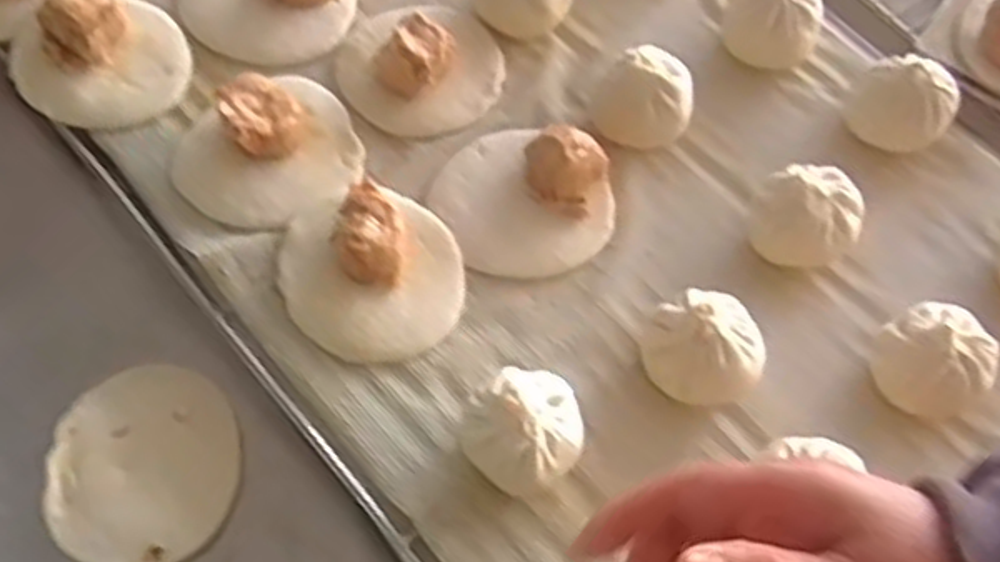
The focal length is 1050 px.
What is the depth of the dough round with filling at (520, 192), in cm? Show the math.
Edges: (426, 202), (615, 202)
Physical span ≈ 9.6 cm
Span in the image = 615 - 426 = 189 px
Depth = focal length · physical span / span in the image = 1050 · 9.6 / 189 = 53.3 cm
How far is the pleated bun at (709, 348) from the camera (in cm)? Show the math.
Edges: (637, 347), (765, 347)
Physical span ≈ 6.1 cm
Span in the image = 765 - 637 = 128 px
Depth = focal length · physical span / span in the image = 1050 · 6.1 / 128 = 50.0 cm
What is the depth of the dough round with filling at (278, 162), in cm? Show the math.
Edges: (170, 159), (365, 159)
Physical span ≈ 10.1 cm
Span in the image = 365 - 170 = 195 px
Depth = focal length · physical span / span in the image = 1050 · 10.1 / 195 = 54.4 cm
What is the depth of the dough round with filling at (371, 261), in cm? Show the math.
Edges: (275, 274), (465, 274)
Physical span ≈ 9.3 cm
Span in the image = 465 - 275 = 190 px
Depth = focal length · physical span / span in the image = 1050 · 9.3 / 190 = 51.4 cm
